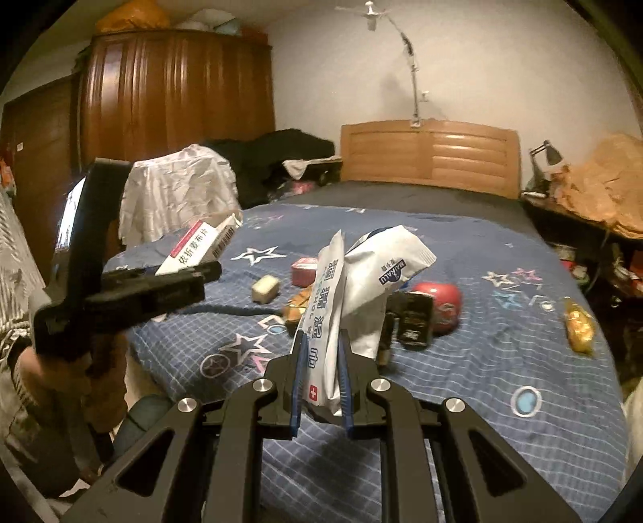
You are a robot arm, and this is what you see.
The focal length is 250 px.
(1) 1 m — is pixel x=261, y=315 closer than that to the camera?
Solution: yep
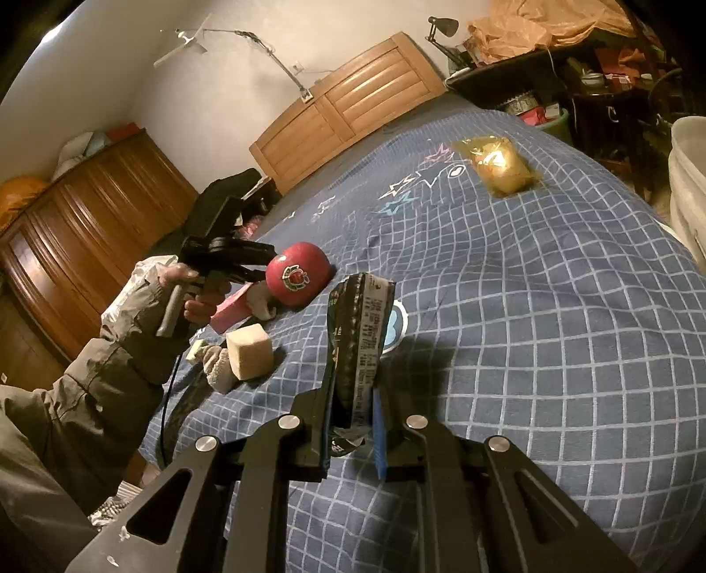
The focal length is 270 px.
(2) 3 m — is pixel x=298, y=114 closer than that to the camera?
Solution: yep
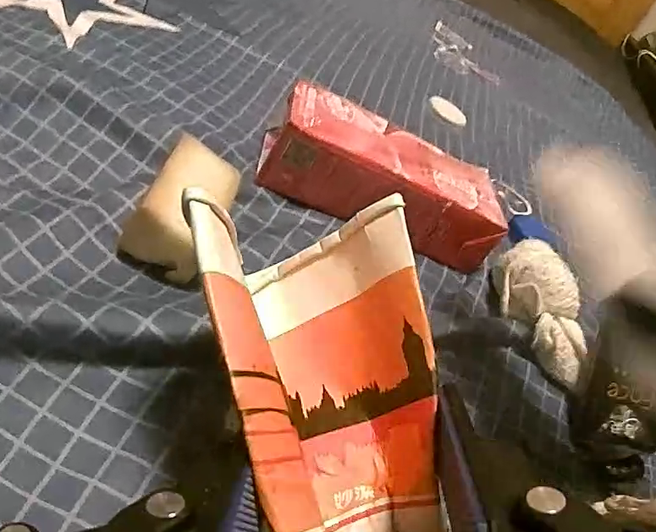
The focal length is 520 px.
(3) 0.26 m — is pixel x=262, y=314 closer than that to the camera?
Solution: yep
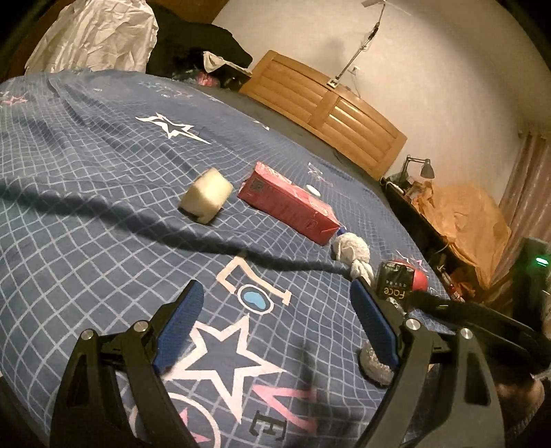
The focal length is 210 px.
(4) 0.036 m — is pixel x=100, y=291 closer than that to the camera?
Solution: nope
